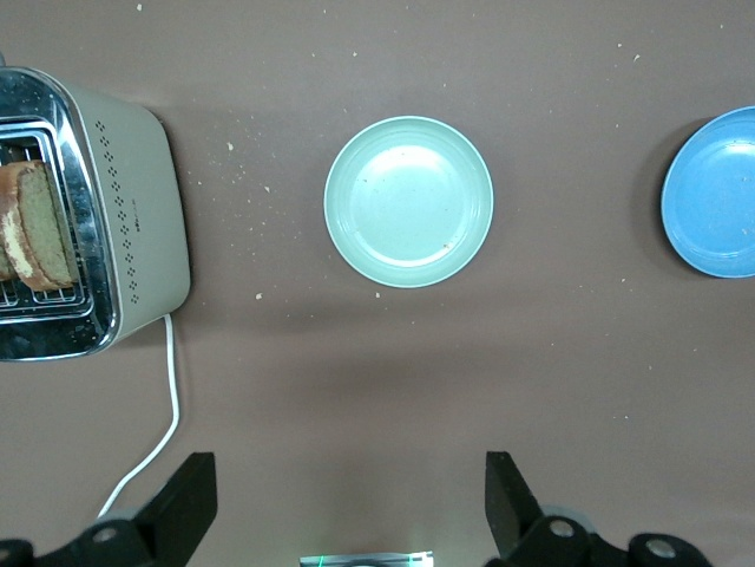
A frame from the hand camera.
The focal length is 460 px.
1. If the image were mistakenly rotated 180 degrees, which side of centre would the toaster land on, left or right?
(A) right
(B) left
(A)
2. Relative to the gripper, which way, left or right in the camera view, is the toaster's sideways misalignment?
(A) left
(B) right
(A)
